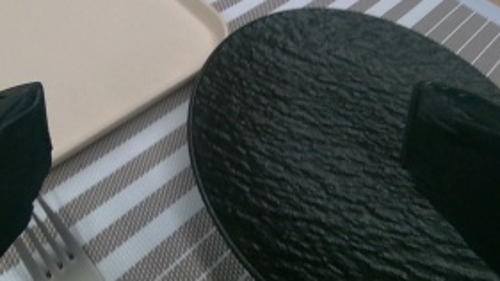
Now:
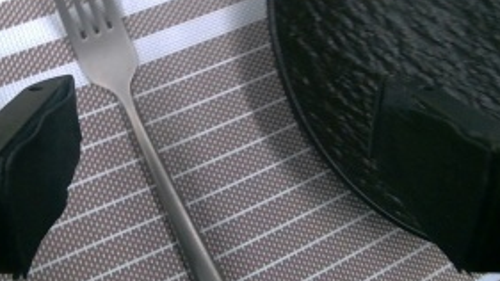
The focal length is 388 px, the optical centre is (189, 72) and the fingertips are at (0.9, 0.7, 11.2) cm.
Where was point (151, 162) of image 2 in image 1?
out of view
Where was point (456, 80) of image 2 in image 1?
[382, 200]
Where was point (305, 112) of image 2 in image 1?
[264, 275]
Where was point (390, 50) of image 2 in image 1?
[318, 194]
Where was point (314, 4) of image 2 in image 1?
[239, 179]
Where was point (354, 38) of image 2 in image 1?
[284, 194]
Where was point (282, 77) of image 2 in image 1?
[233, 250]
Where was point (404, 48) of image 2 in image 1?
[329, 188]
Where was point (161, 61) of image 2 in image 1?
[126, 275]
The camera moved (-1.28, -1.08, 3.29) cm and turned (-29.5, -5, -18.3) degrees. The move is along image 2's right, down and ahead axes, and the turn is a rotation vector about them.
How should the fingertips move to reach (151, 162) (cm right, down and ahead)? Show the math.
Match in image 1: out of view, so can't triangulate
Estimated depth: about 16.5 cm
Right of the camera = (x - centre x) * depth / focal length = (151 - 189) * 16.5 / 388 = -1.6 cm
Down from the camera = (y - centre y) * depth / focal length = (162 - 72) * 16.5 / 388 = 3.8 cm
Offset = (right, down, depth) - fingertips = (-1.6, 3.8, 16.5) - (0.9, 0.7, 11.2) = (-2.5, 3.1, 5.3) cm
Between the fingers? no
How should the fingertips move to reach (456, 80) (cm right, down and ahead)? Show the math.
Match in image 1: (382, 200)
Lens distortion: small
With the camera's turn undone = (382, 200) rotated by (29.5, 5, 18.3) degrees = (393, 57)
Shift in x = 393 - 456 = -63 px
Pixels from centre = 393 - 189 = 204 px
Depth = (focal length * move right - pixels from centre * move ahead) / shift = (388 * (-1.28) - 204 * 3.29) / (-63) = (-496.64 - 671.16) / (-63) = -1167.8 / (-63) = 18.5 cm
Right of the camera = (x - centre x) * depth / focal length = (456 - 189) * 18.5 / 388 = 12.7 cm
Down from the camera = (y - centre y) * depth / focal length = (80 - 72) * 18.5 / 388 = 0.4 cm
Offset = (right, down, depth) - fingertips = (12.7, 0.4, 18.5) - (0.9, 0.7, 11.2) = (11.8, -0.3, 7.3) cm
Between the fingers? no
